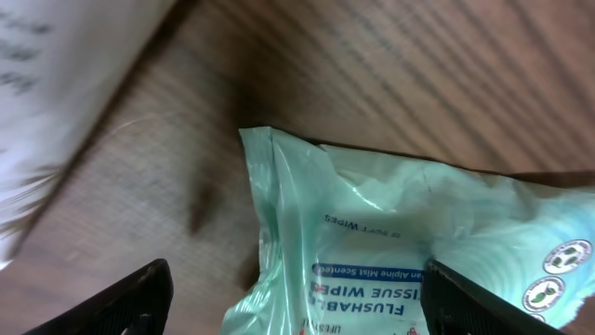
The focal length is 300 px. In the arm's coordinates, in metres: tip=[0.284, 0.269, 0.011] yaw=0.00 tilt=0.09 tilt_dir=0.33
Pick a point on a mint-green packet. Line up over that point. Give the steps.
Mint-green packet: pixel (364, 212)
Going straight down, the gripper lands at: (293, 269)
Offset right in the picture ~ 0.024 m
Offset up in the picture ~ 0.016 m
Picture right, in the arm's axes = (cos(yaw), sin(yaw)) = (cos(0.00), sin(0.00)) = (1.000, 0.000)
Picture up, in the arm's axes = (-sin(yaw), cos(yaw)) = (0.000, 1.000)
Move = offset right * picture right + offset up * picture up = 0.024 * (1.000, 0.000) + 0.016 * (0.000, 1.000) = (0.024, 0.016) m
Target = tip + move = (0.284, 0.269) + (0.024, 0.016) = (0.308, 0.285) m
Length of the move = sqrt(0.024**2 + 0.016**2) = 0.029 m
Lined up before the move (within 0.02 m)? 0.029 >= 0.02, so no
